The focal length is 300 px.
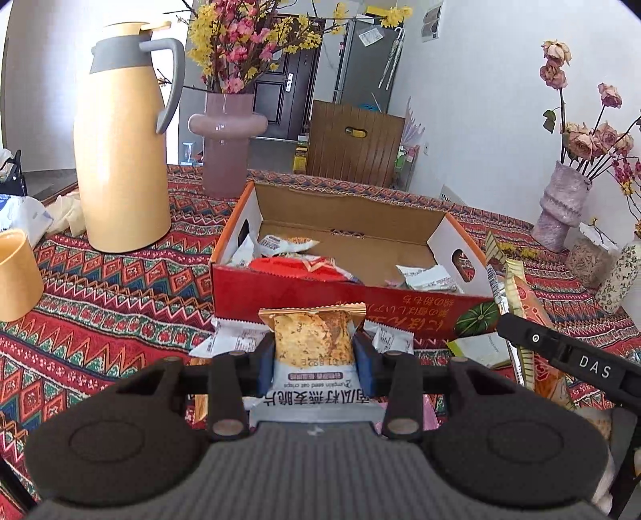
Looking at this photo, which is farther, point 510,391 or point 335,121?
point 335,121

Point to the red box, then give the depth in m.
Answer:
(305, 288), 0.265 m

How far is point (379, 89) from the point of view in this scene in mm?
2636

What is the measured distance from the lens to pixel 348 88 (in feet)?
8.684

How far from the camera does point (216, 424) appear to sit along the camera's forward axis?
0.060 m

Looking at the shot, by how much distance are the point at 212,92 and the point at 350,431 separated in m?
0.544

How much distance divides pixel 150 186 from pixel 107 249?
109 mm

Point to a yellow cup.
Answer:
(16, 276)

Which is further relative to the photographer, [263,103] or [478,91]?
[263,103]

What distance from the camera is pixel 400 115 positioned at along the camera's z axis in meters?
2.385

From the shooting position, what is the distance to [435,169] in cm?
171.4

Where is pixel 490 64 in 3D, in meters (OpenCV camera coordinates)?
(0.876, -1.018, 1.054)

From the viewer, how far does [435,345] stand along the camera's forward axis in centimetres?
31.2

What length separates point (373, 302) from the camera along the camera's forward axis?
0.913 ft

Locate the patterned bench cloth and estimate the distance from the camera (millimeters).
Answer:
(100,296), 281 millimeters

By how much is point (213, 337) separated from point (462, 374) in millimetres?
199

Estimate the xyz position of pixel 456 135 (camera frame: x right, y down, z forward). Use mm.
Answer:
(803, -754, 1462)

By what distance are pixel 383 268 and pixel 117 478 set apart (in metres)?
0.414

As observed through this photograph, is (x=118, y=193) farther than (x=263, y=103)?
No

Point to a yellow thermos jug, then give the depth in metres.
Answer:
(122, 140), 0.281 metres

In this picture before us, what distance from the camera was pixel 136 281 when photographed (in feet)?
1.043
